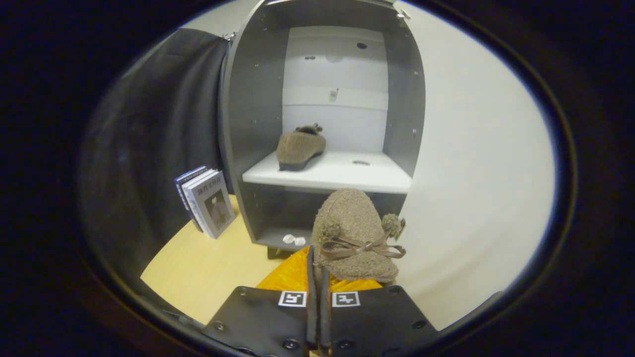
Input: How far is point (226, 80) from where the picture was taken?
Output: Approximately 0.183 metres
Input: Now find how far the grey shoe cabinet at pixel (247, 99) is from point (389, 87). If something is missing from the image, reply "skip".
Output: Approximately 0.411 metres
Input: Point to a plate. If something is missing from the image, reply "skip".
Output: skip
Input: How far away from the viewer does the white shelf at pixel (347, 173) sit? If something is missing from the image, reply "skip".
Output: Approximately 0.298 metres
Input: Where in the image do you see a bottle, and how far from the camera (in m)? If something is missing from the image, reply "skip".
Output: skip
